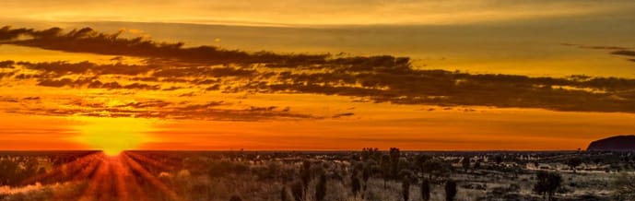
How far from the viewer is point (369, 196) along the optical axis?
43826 mm

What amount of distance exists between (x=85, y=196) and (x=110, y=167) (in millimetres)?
28071

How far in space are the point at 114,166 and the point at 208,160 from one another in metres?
8.28

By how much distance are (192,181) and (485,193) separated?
18857 millimetres

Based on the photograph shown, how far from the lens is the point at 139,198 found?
125 ft

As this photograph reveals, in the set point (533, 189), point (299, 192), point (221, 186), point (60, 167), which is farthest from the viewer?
point (60, 167)

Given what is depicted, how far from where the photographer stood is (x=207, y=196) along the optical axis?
40.0m

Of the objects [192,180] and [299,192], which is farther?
[192,180]

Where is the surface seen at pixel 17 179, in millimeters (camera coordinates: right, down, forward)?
(-22457, 5912, 57614)

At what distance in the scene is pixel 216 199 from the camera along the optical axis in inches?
1536

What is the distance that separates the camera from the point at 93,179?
1942 inches

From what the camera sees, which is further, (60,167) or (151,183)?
(60,167)

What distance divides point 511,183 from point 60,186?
111ft

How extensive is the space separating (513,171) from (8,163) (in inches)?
1856

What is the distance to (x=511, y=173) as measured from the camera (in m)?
74.4

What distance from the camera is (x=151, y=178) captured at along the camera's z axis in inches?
1973

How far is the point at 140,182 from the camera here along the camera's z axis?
47.7m

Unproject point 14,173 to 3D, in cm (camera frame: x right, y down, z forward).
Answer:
(-2279, 551, 5778)

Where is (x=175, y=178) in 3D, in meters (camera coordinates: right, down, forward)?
(-9.27, 5.09, 50.14)

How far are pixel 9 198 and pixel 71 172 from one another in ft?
100.0

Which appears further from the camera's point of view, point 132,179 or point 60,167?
point 60,167

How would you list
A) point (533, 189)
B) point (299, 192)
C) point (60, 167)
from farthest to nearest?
point (60, 167)
point (533, 189)
point (299, 192)

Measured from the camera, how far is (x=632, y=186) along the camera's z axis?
50.8 feet
